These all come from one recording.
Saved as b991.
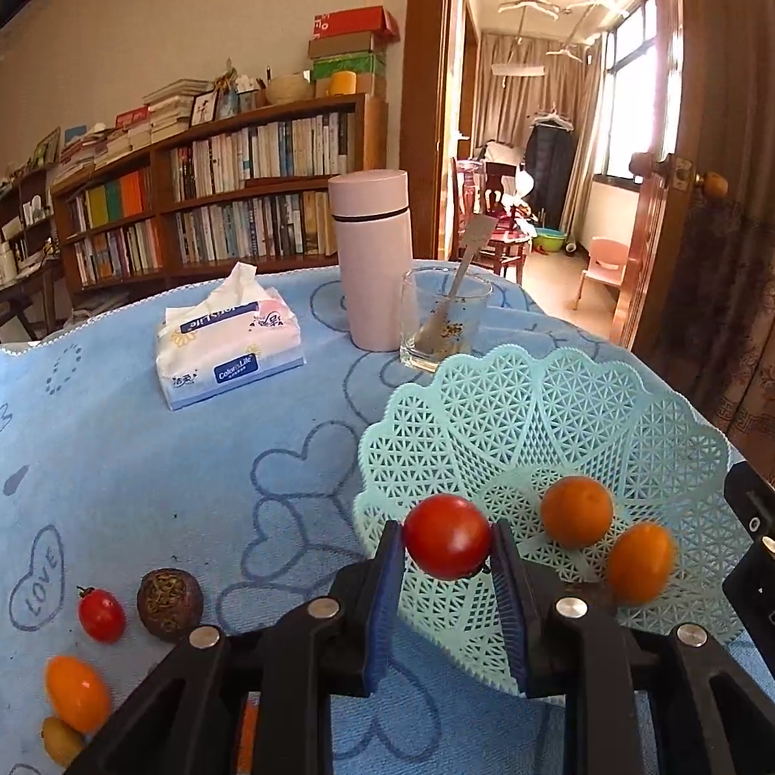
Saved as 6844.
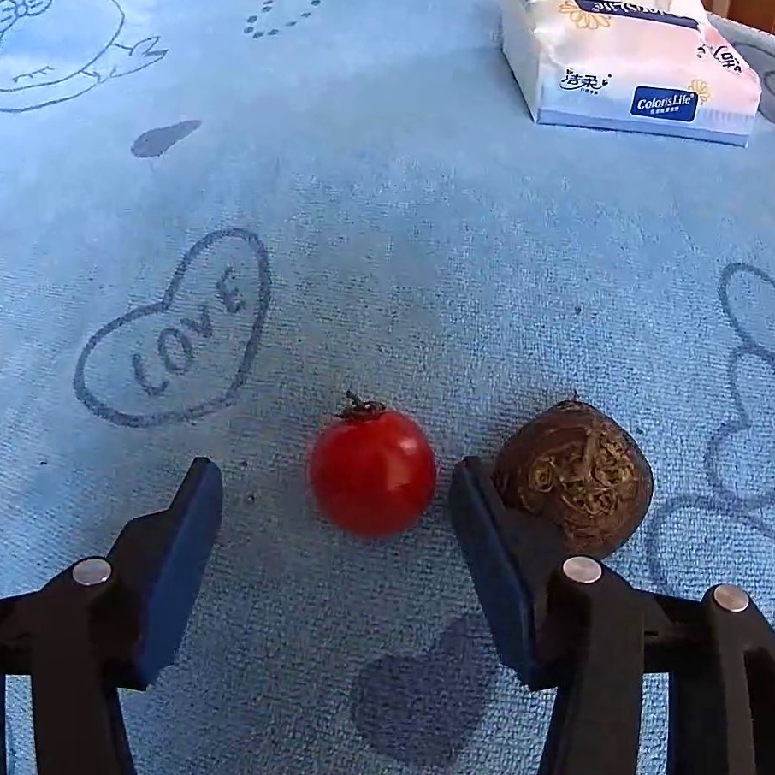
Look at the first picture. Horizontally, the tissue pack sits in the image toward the left.
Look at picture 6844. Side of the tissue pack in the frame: right.
